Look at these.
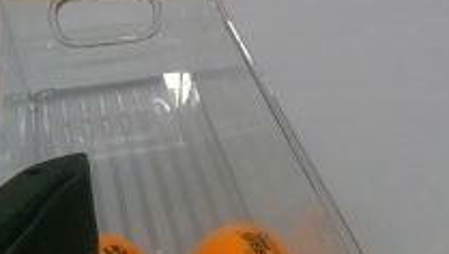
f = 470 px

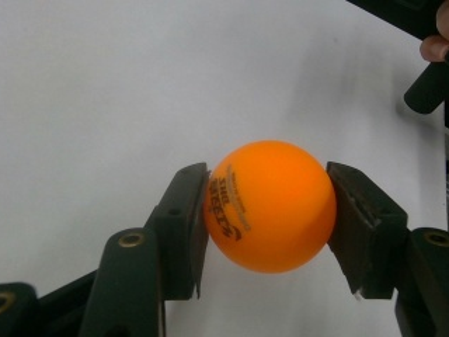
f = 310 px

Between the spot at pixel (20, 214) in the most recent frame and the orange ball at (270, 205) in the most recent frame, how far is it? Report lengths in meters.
Straight line: 0.116 m.

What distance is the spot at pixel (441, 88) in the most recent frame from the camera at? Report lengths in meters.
Around 0.209 m.

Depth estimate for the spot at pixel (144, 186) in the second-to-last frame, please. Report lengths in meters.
Roughly 0.237 m.

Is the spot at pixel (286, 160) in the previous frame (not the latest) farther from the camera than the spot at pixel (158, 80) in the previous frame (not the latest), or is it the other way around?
The spot at pixel (158, 80) in the previous frame (not the latest).

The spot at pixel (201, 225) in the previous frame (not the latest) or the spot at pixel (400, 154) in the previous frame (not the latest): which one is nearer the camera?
The spot at pixel (201, 225) in the previous frame (not the latest) is nearer.

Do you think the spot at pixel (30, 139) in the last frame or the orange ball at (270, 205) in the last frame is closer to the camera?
The orange ball at (270, 205) in the last frame is nearer.

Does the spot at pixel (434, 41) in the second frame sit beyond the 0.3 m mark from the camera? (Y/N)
N

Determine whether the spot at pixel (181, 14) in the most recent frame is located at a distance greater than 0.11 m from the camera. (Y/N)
Y

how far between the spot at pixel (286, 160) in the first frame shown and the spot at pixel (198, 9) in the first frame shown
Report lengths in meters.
The distance is about 0.117 m.

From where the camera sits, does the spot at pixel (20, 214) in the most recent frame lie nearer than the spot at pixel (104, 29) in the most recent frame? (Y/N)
Y

